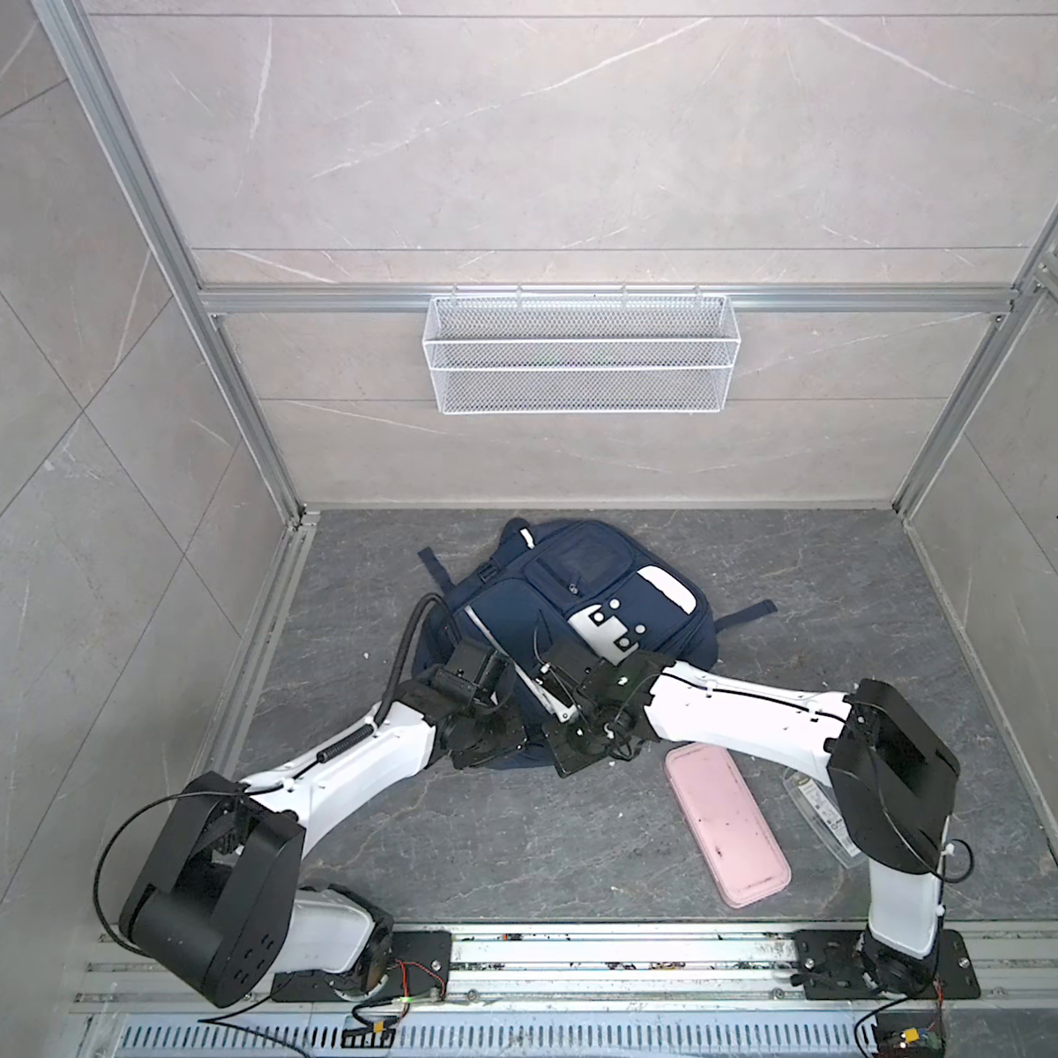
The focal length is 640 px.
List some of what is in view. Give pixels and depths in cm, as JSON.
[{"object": "white wire mesh basket", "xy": [681, 358], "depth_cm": 90.6}]
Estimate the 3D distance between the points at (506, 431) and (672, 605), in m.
0.426
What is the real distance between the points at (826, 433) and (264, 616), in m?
1.053
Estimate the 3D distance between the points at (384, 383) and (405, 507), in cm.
27.3
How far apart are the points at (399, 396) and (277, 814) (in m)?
0.782
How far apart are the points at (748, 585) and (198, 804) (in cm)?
89.3
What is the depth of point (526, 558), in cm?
108.1
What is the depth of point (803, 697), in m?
0.535
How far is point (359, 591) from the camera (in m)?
1.107
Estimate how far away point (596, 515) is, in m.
1.227
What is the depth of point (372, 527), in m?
1.212
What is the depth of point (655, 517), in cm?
121.9
